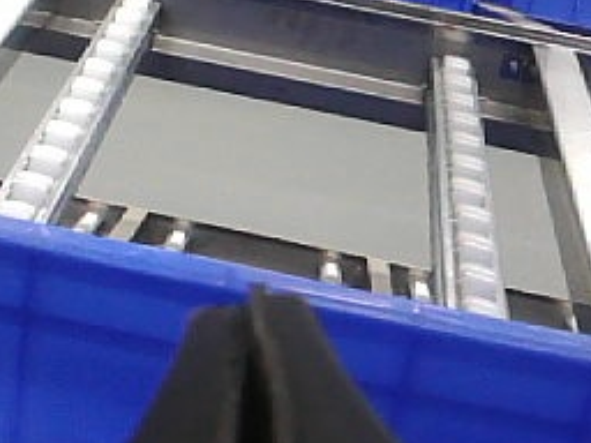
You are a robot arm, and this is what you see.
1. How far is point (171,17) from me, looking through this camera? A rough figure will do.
106 cm
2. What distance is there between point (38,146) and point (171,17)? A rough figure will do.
32 cm
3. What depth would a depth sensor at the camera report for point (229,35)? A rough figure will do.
107 cm
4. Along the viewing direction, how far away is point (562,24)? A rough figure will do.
173 cm
